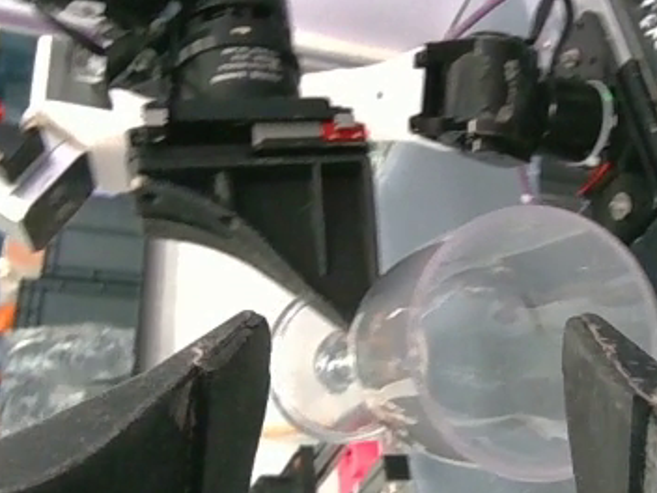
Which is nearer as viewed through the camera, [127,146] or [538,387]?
[538,387]

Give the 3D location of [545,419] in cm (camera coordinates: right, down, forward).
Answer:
(4.2, 3.3, 15.3)

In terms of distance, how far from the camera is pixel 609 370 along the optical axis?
104mm

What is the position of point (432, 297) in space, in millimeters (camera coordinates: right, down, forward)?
(20, 10, 155)

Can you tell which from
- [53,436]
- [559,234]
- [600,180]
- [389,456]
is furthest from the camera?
[389,456]

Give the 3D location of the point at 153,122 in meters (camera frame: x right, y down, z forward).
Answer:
(-0.070, -0.051, 0.347)

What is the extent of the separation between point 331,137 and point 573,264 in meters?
0.211

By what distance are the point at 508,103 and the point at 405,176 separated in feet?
1.606

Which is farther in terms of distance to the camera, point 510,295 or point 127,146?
point 127,146

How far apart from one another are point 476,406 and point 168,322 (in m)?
2.437

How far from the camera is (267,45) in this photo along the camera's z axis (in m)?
0.376

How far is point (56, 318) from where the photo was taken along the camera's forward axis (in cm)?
246.6

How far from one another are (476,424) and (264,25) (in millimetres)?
271

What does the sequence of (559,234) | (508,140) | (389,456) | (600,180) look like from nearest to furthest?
(559,234) → (508,140) → (600,180) → (389,456)

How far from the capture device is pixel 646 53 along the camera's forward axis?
547 millimetres

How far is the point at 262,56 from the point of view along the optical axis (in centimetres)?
37.3

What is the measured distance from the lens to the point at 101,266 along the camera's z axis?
2572mm

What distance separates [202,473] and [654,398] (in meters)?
0.059

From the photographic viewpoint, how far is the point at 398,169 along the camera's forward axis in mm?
1025

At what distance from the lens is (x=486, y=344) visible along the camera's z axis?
155mm

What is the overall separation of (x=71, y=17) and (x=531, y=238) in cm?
28.3

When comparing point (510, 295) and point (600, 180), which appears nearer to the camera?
point (510, 295)

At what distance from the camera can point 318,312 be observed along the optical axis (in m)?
0.360
